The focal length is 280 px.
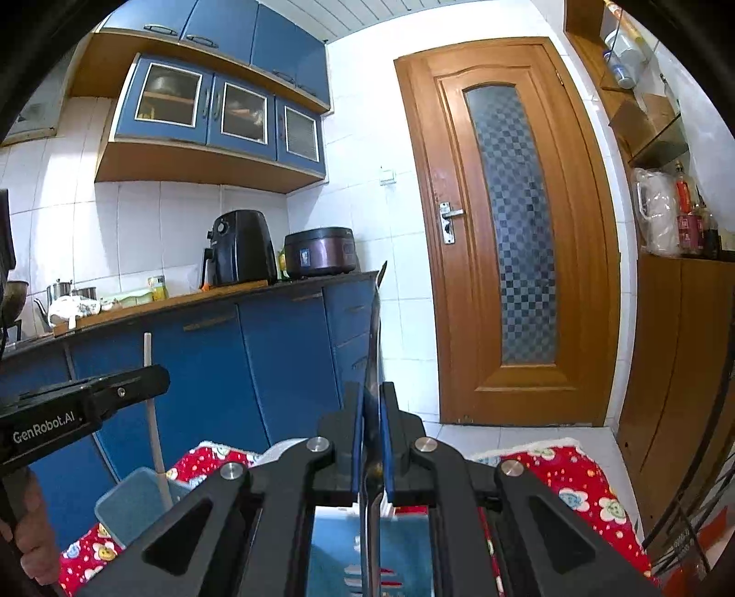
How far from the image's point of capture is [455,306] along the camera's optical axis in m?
1.181

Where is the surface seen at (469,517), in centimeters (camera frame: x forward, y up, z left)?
(4.9, -4.5, -2.3)

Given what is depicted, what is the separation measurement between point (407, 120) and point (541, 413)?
1504 mm

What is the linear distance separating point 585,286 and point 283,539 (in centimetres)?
126.6

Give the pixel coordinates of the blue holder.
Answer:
(133,505)

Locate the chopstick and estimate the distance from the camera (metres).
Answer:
[154, 432], 0.123 metres

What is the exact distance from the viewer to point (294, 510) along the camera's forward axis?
0.053 metres

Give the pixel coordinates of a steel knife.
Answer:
(375, 331)

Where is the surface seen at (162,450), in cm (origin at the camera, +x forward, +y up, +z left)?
(45.7, -29.6, 46.3)

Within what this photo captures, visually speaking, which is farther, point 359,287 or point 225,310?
point 359,287

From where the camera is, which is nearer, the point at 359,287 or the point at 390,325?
the point at 359,287

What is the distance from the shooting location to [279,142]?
1032mm

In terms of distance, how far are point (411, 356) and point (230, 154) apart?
120.3 cm

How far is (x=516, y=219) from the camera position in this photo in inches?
39.09

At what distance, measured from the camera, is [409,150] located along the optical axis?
1.136m

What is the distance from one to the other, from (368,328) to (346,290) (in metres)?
0.236

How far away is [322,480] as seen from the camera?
0.068m

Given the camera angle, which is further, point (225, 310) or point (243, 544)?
point (225, 310)

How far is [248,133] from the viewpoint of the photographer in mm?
877

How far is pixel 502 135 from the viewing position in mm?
921
